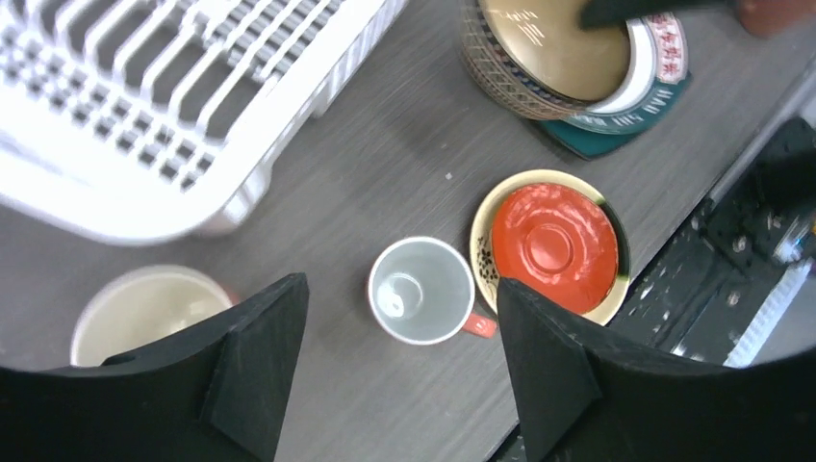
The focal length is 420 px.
Prompt: How far do the arm's fingertips sit from the mug at [420, 278]? Reply in plain English.
Response: That's about 0.188 meters.

Prompt: Estimate how much forward motion is left before the fingertips draw even with the dish rack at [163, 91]. Reply in plain English.
Response: 0.223 meters along the approach axis.

Prompt: Gripper needs to go left or right to reach the dish rack? Reply in plain English.
Response: I'm going with left.

